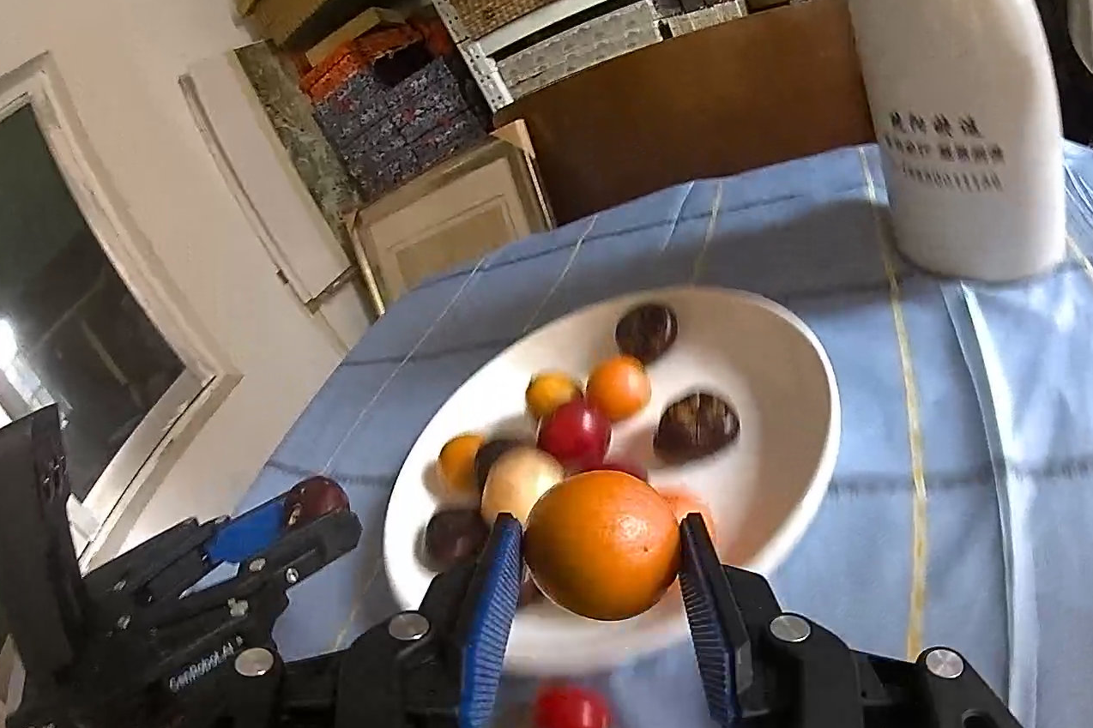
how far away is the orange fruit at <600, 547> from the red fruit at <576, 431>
0.171 meters

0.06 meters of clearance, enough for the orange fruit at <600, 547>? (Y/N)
Y

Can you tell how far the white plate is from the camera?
0.304 meters

